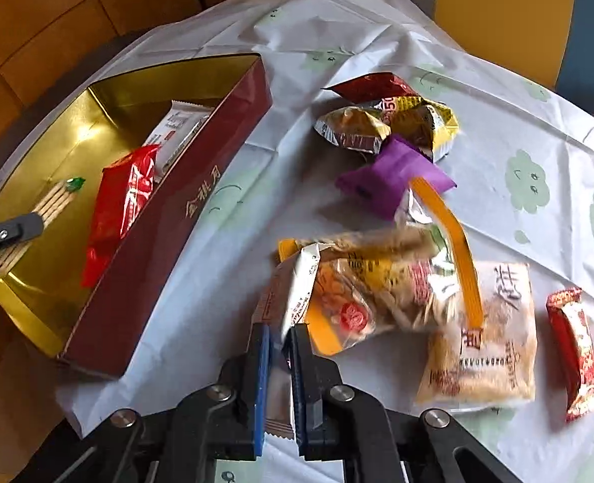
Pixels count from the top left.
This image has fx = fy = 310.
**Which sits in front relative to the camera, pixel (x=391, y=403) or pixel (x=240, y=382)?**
Pixel (x=240, y=382).

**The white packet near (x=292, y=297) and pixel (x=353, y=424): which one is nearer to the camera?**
Pixel (x=353, y=424).

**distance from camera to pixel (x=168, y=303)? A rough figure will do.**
18 cm.

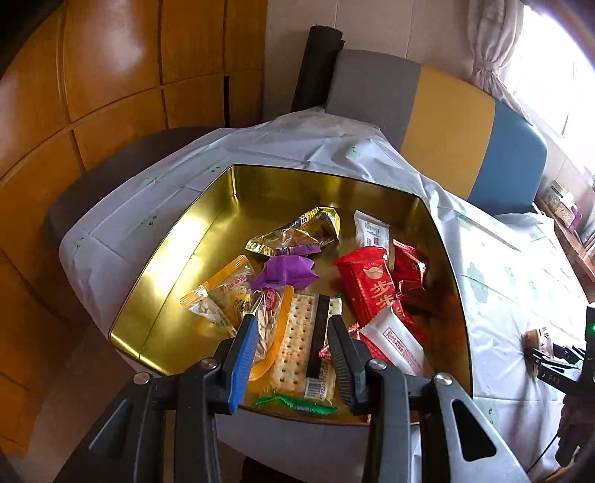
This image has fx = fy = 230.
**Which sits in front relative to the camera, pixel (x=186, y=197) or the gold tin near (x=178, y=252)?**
The gold tin near (x=178, y=252).

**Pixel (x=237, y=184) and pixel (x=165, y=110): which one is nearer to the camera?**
Pixel (x=237, y=184).

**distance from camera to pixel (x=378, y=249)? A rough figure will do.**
23 cm.

